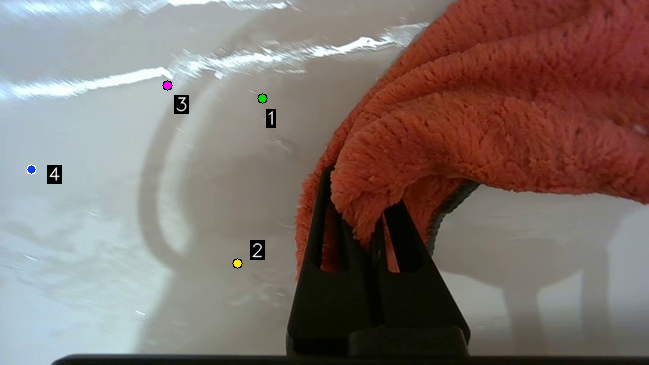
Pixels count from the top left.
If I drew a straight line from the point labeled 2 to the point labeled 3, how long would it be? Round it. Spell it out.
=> nine centimetres
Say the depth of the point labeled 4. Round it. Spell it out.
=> fifteen centimetres
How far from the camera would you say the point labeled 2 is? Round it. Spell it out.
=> sixteen centimetres
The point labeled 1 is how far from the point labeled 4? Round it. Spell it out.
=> eleven centimetres
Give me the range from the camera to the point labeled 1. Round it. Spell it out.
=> fourteen centimetres
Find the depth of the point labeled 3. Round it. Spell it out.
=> fourteen centimetres
